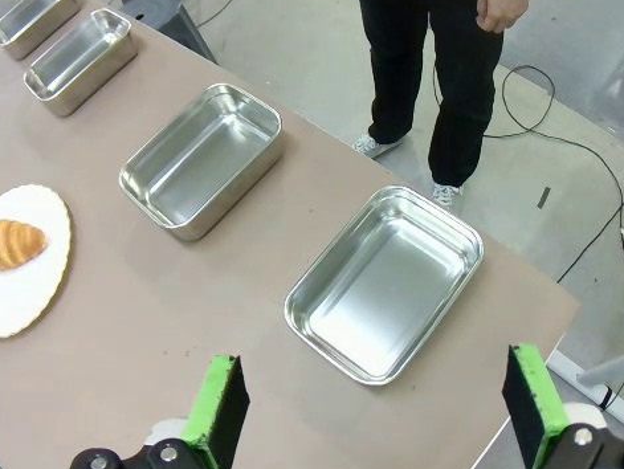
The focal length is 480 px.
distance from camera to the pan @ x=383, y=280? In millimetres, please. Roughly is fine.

497 millimetres

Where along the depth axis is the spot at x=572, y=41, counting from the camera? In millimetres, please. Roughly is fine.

1768 millimetres

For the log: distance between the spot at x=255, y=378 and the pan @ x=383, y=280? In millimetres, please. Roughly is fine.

168 millimetres

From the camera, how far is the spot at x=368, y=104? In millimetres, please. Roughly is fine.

1743 millimetres

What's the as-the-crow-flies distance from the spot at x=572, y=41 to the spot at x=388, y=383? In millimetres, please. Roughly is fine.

1968 millimetres

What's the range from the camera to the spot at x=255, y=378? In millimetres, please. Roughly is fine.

471 millimetres

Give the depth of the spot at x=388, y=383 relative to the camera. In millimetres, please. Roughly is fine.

453 millimetres

